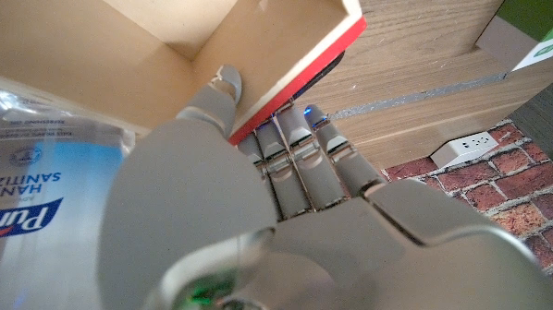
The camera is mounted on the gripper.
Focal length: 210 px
> the depth at the drawer seen at x=165, y=48?
Somewhere near 0.162 metres.
> the depth at the spot at pixel x=160, y=74?
Somewhere near 0.147 metres.
> the depth at the spot at pixel x=429, y=87?
Somewhere near 0.345 metres.
> the depth at the spot at pixel x=425, y=113?
Somewhere near 0.413 metres.
